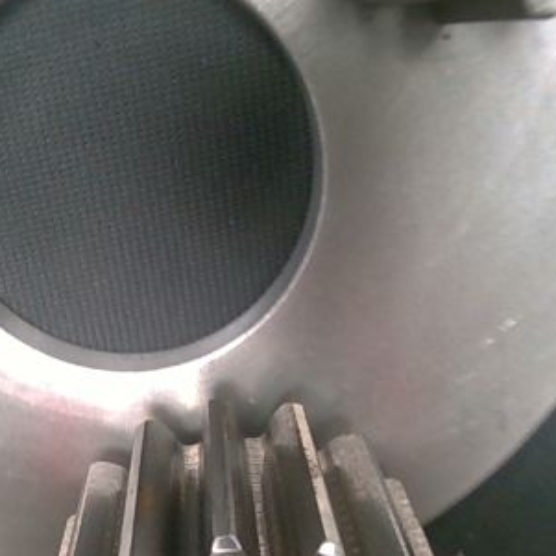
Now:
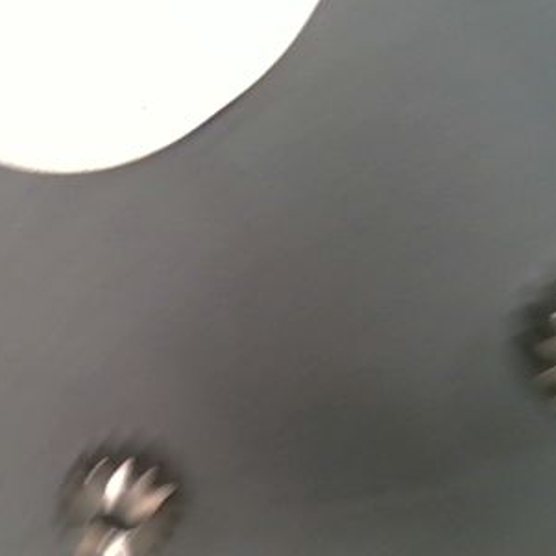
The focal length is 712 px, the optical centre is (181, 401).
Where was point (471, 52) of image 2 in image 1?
out of view
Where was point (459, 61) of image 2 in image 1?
out of view
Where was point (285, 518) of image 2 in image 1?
out of view
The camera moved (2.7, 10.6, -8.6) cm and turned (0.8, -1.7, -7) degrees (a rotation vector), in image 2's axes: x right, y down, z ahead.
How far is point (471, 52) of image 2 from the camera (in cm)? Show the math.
Same point in image 1: out of view, so can't triangulate
Estimated depth ≈ 19.1 cm
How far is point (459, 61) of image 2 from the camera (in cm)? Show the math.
Same point in image 1: out of view, so can't triangulate
Estimated depth ≈ 19.3 cm
